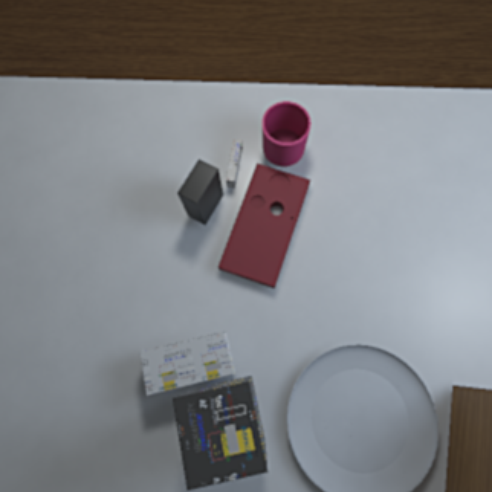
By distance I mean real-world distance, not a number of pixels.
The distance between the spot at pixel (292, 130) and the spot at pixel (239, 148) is 106 millimeters.
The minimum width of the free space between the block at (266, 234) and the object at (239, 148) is 21 millimeters.
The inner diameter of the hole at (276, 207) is 23 millimeters.
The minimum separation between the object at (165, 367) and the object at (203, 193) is 176 millimeters.
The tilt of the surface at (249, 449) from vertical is 90 degrees.
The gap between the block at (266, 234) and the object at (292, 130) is 14 millimeters.
